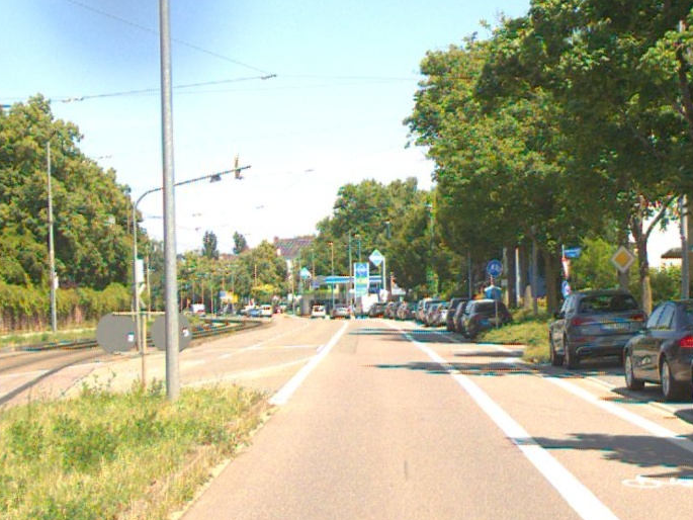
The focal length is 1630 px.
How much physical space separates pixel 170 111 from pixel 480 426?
5.40 meters

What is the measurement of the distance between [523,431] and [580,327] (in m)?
16.9

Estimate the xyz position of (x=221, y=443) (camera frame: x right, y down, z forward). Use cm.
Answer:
(-122, 171, 1592)

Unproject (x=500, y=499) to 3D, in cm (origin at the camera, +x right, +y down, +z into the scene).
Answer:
(116, 173, 1232)

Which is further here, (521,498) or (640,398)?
(640,398)

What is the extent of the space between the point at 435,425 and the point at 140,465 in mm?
7632

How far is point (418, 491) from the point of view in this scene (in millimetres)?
12863

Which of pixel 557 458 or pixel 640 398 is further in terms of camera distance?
pixel 640 398

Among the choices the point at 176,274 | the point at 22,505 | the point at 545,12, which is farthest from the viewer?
the point at 545,12

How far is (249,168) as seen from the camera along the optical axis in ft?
184

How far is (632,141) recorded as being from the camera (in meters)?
35.7

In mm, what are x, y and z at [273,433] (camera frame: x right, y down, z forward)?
(-819, 1876, 18551)

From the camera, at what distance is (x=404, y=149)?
240ft

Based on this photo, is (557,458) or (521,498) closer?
(521,498)

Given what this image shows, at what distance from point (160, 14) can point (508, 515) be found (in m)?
10.9

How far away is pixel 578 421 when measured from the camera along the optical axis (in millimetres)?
20076

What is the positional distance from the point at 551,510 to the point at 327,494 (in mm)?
1913

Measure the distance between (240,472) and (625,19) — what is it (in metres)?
23.0

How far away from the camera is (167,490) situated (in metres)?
11.8

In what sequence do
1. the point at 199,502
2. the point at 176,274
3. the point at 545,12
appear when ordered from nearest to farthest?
the point at 199,502 → the point at 176,274 → the point at 545,12

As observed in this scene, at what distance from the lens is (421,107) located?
244 feet

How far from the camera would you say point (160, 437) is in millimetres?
14959

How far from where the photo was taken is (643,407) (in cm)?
2260
